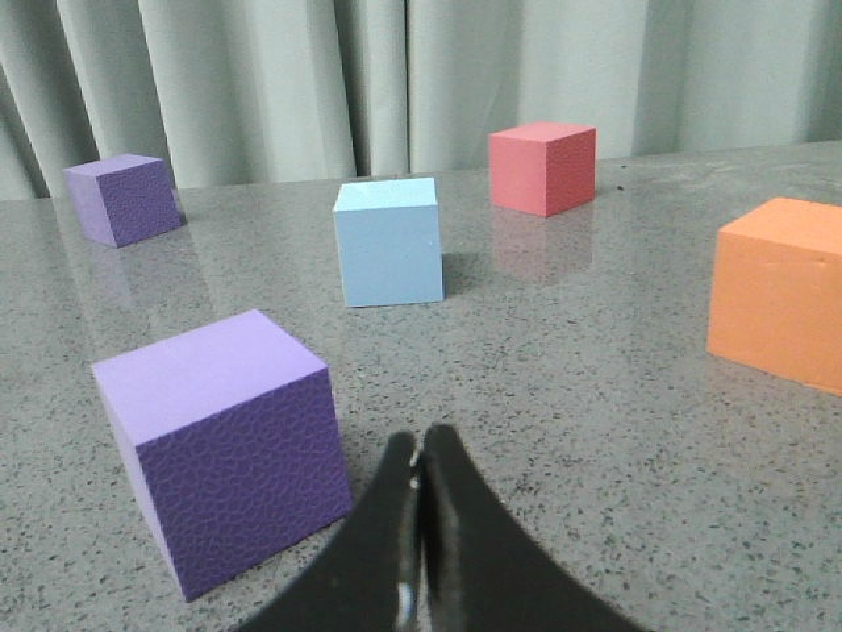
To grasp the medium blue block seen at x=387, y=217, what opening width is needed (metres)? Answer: ~0.059 metres.
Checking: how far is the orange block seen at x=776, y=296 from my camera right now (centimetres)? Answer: ~27.6 centimetres.
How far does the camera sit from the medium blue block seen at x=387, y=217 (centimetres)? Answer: ~36.9 centimetres.
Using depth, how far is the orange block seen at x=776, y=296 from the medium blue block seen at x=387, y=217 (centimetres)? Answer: ~19.8 centimetres.
